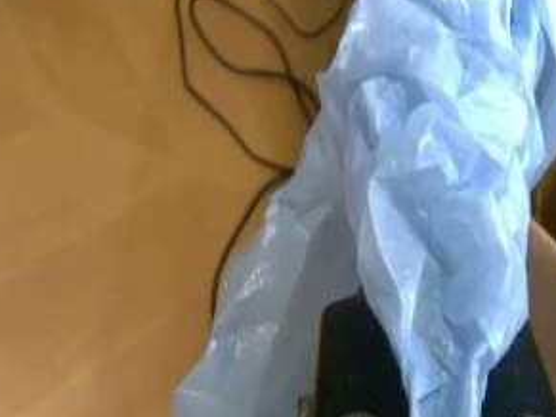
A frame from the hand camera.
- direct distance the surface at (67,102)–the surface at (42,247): 18.3 cm
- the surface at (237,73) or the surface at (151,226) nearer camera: the surface at (151,226)
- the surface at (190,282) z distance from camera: 93.8 cm
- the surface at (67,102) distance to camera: 98.5 cm
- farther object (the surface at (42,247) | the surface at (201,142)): the surface at (201,142)
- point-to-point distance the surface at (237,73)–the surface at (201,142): 13.3 cm
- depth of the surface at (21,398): 80.9 cm
